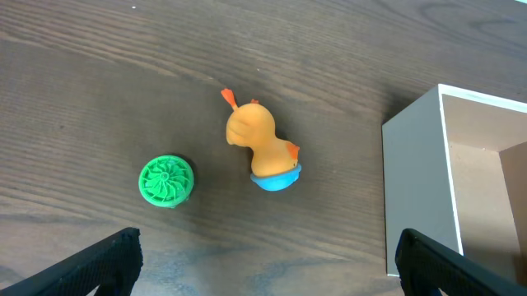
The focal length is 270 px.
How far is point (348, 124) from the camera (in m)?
0.352
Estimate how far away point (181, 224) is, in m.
0.274
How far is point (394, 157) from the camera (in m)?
0.317
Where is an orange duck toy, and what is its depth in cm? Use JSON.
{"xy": [275, 165], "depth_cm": 26.6}
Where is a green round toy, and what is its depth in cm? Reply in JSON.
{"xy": [167, 175], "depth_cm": 26.0}
